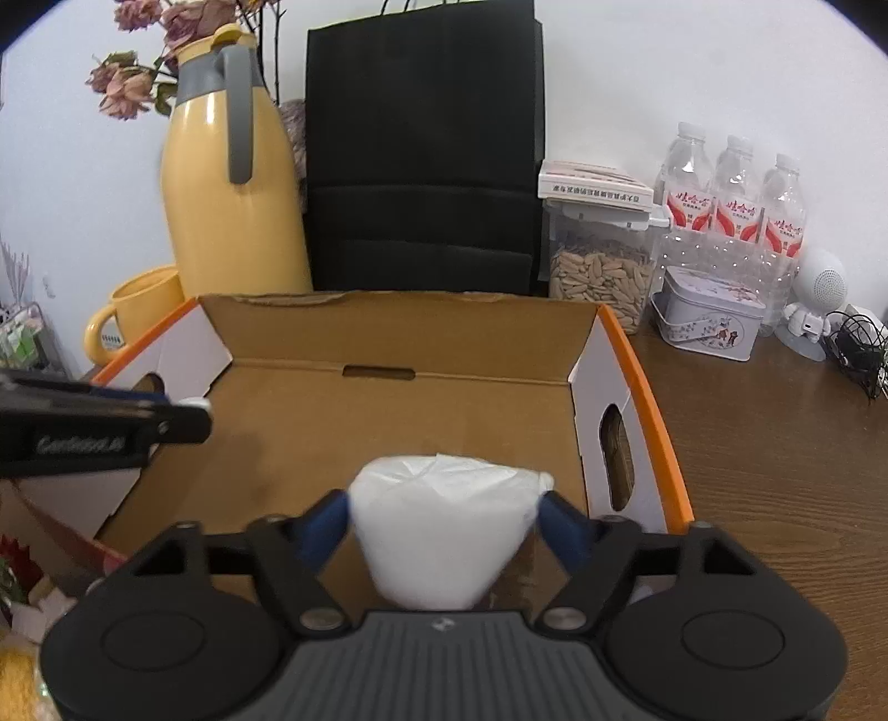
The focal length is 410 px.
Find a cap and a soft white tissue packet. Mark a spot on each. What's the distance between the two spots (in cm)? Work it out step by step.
Cap: pixel (692, 131), depth: about 30.9 cm
Soft white tissue packet: pixel (439, 524), depth: about 12.5 cm
Difference across the image: about 41.9 cm
Depth difference = 30.9 - 12.5 = 18.4 cm
Distance = sqrt(difference across the image^2 + depth difference^2) = sqrt(41.9^2 + 18.4^2) = 45.8 cm
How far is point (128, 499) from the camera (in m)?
0.213
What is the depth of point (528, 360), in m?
0.296
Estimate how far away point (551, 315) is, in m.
0.272
